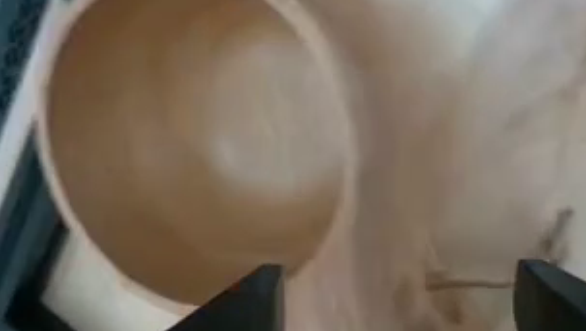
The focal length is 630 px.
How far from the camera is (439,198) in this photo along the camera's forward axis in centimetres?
19.2

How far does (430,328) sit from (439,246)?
4.4cm

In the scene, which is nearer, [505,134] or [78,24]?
[78,24]

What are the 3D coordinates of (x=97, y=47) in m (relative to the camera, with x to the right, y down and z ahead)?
(-0.050, -0.030, 0.167)

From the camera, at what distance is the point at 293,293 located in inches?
5.71

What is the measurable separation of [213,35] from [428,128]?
71 millimetres

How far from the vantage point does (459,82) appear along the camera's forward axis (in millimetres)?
183

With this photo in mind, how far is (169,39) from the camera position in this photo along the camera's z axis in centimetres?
18.3

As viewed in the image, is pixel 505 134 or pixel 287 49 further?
pixel 287 49

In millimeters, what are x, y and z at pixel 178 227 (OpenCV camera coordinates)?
(-33, 18, 187)

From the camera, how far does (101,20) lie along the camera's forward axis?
0.161 m

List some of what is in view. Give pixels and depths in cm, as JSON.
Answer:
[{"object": "tan wooden cup", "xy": [200, 117], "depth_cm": 20.6}]

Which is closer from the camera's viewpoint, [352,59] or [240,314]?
[240,314]

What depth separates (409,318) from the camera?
0.491 feet

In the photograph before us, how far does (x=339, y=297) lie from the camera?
0.459 feet

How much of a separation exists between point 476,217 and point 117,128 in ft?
0.359

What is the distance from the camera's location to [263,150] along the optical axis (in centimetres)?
21.4

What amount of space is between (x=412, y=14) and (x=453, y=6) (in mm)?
12
